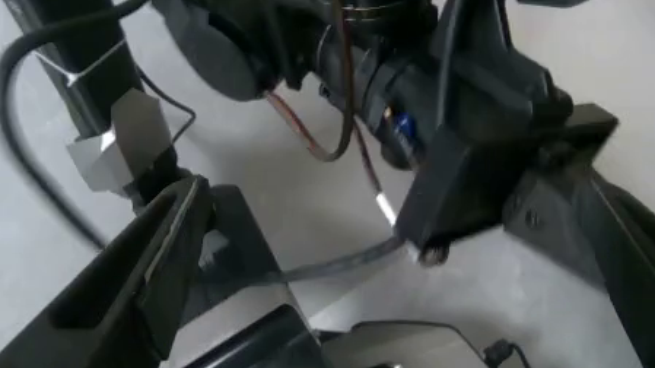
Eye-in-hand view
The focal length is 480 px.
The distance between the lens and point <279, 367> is nineteen inches.
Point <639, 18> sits nineteen inches from the camera.
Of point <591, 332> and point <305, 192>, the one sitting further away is point <305, 192>.
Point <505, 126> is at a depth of seven inches.
